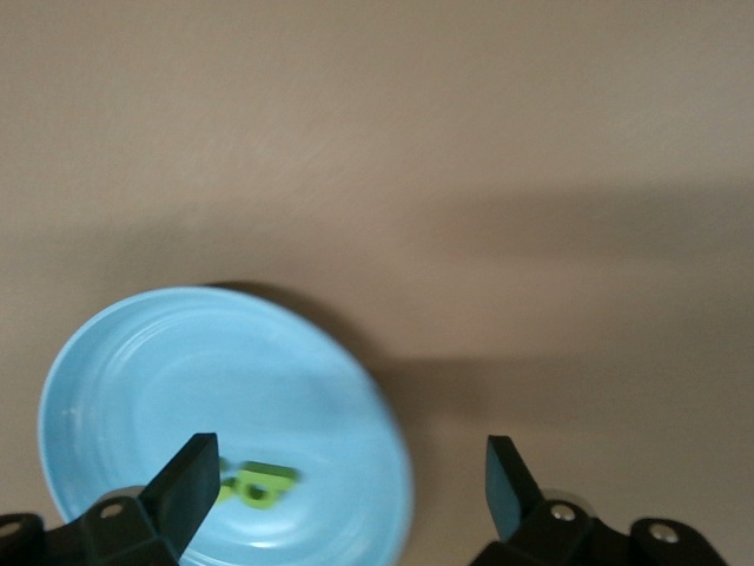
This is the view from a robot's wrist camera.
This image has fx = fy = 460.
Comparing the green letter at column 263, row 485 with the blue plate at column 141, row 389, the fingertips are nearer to the green letter.
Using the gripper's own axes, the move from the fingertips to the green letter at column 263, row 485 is 5.4 cm to the left, 5.2 cm down and 7.9 cm forward.
